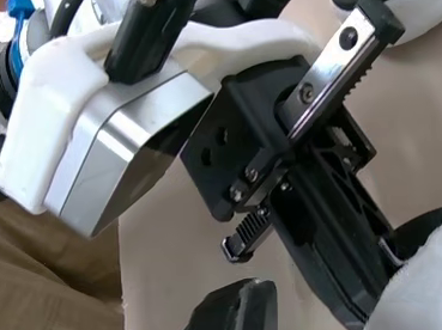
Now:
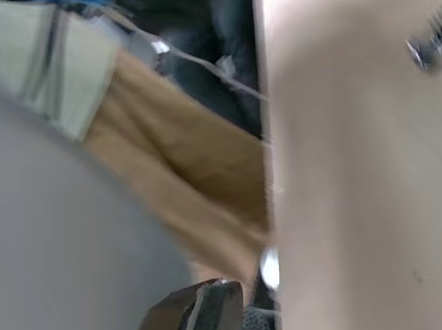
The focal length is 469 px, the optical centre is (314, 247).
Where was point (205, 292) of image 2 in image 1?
on the gripper
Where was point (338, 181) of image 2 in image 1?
out of view
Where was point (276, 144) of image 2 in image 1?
[126, 310]
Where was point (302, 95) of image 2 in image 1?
[149, 257]
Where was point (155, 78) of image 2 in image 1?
hidden
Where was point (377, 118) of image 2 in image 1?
hidden
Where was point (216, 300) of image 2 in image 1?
on the gripper
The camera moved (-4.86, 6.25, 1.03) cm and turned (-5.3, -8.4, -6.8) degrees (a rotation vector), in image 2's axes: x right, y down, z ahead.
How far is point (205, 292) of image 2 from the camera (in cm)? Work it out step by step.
Match in image 1: it moves with the camera, so can't triangulate
Estimated depth ≈ 8.1 cm
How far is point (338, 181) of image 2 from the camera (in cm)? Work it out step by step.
Match in image 1: out of view, so can't triangulate
Estimated depth ≈ 23.1 cm
